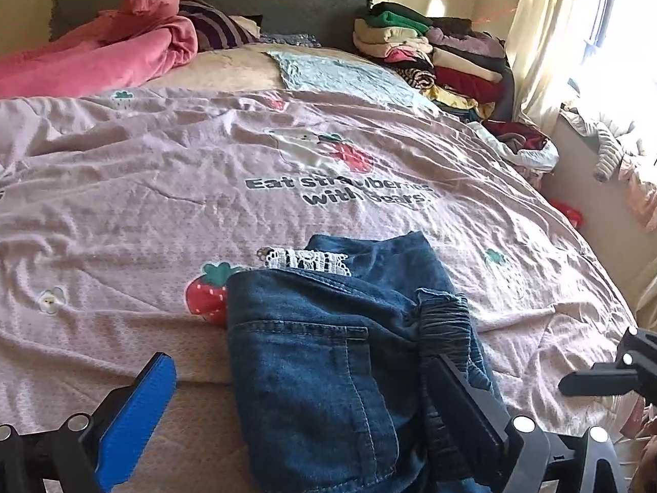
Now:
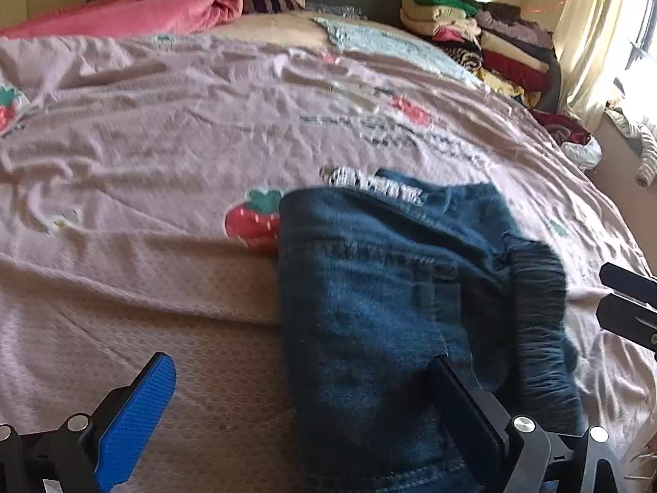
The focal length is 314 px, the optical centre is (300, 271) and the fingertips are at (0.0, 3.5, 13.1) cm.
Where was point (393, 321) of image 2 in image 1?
[313, 378]
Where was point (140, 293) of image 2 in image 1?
[126, 364]
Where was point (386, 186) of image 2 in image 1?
[313, 259]
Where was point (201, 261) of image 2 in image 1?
[169, 334]
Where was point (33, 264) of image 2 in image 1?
[35, 342]
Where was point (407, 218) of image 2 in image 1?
[328, 290]
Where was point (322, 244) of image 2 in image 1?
[257, 323]
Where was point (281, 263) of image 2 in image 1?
[228, 338]
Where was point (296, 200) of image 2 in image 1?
[236, 285]
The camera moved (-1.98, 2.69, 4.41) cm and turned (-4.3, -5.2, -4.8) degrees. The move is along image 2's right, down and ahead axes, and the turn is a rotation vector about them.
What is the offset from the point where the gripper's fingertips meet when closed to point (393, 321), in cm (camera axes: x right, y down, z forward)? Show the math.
In image 1: (313, 378)
Lens distortion: small
Without the rotation = (313, 378) rotated by (4.3, 5.2, 4.8) degrees = (333, 355)
Disparity in x = 333 - 393 = -60 px
Pixels from centre = 333 - 300 = 33 px
Depth = (focal length · move right - pixels from centre · move ahead) / disparity = (314 · (-1.98) - 33 · 4.41) / (-60) = (-621.72 - 145.53) / (-60) = -767.25 / (-60) = 12.8 cm
Right of the camera = (x - centre x) · depth / focal length = (393 - 300) · 12.8 / 314 = 3.8 cm
Down from the camera = (y - centre y) · depth / focal length = (321 - 271) · 12.8 / 314 = 2.0 cm
Offset = (right, down, depth) - fingertips = (3.8, 2.0, 12.8) - (0.0, 3.5, 13.1) = (3.8, -1.5, -0.3) cm
Between the fingers? maybe
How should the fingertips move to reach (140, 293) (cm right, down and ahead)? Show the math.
In image 1: (126, 364)
Lens distortion: too large to triangulate
Depth by eye ≈ 14.5 cm
Right of the camera ≈ -8.2 cm
Down from the camera ≈ 1.1 cm
Offset = (right, down, depth) - fingertips = (-8.2, 1.1, 14.5) - (0.0, 3.5, 13.1) = (-8.2, -2.4, 1.4) cm
Between the fingers? no
